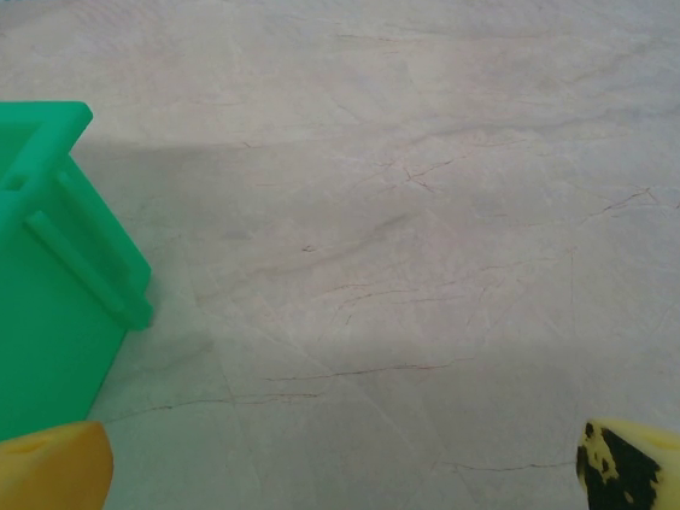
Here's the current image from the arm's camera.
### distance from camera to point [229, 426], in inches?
That's 6.2 in.

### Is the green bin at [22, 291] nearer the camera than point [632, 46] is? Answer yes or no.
Yes.

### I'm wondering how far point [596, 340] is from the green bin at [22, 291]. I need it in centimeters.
Somewhere around 18.0 cm.

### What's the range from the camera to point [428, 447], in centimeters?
I'd say 14.7 cm.

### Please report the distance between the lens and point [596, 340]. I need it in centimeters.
Approximately 16.3 cm.

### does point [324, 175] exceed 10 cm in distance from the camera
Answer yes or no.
Yes.

